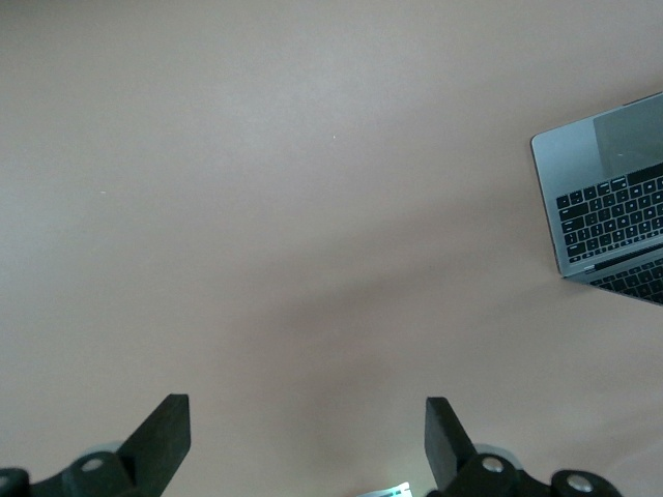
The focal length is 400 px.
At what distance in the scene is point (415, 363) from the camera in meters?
0.613

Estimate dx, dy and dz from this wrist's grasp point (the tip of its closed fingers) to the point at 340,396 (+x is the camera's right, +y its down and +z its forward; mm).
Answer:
(19, 161, 461)

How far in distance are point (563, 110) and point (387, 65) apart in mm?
242

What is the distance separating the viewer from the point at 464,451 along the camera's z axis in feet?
0.374

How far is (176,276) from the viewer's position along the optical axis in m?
0.580

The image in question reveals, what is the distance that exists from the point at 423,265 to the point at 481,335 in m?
0.144

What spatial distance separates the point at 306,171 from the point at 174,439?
0.447 m

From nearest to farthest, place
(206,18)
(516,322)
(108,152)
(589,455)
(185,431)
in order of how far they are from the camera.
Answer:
(185,431), (206,18), (108,152), (516,322), (589,455)

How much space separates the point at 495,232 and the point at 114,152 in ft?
1.765

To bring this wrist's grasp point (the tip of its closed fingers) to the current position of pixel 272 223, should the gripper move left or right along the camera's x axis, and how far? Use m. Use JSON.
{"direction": "left", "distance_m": 0.076}

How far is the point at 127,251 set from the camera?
572 mm

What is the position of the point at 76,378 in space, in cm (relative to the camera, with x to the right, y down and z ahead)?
(-40.1, 19.5, 61.7)

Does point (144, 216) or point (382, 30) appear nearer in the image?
point (382, 30)

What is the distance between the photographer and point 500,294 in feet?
1.929

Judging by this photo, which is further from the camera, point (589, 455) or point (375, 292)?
point (589, 455)

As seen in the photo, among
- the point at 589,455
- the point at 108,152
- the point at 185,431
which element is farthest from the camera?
the point at 589,455

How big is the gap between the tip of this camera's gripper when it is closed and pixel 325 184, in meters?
0.418

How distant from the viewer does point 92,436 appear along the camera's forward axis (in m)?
0.640

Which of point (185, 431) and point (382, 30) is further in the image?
point (382, 30)

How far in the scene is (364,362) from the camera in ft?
2.010

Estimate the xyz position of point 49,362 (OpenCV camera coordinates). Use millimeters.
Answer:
(-439, 169, 611)

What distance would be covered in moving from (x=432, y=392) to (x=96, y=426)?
0.537m

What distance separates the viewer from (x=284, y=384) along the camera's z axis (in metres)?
0.620

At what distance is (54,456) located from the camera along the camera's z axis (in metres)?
0.649

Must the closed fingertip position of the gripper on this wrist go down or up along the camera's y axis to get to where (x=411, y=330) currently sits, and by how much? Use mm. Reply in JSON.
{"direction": "down", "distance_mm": 54}

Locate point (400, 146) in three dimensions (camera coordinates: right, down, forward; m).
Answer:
(0.088, -0.144, 0.541)

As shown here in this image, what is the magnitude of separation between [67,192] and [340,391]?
489 mm
